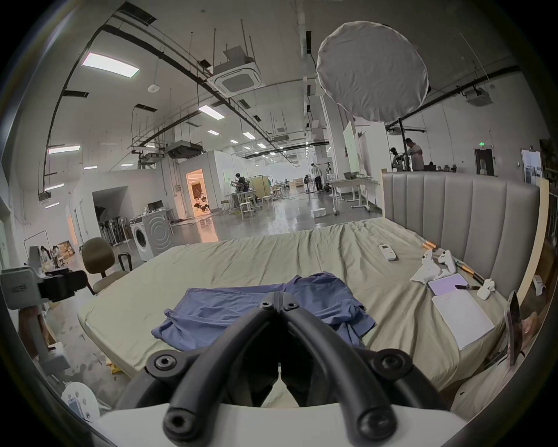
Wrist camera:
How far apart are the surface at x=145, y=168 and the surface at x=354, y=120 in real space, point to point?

959.1 centimeters

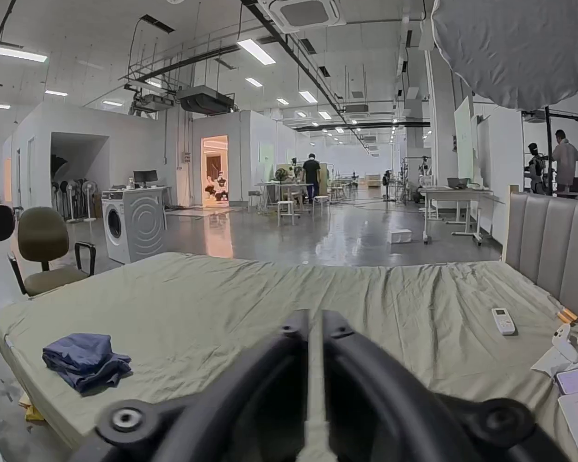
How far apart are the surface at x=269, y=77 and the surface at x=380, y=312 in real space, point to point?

863.1 centimeters

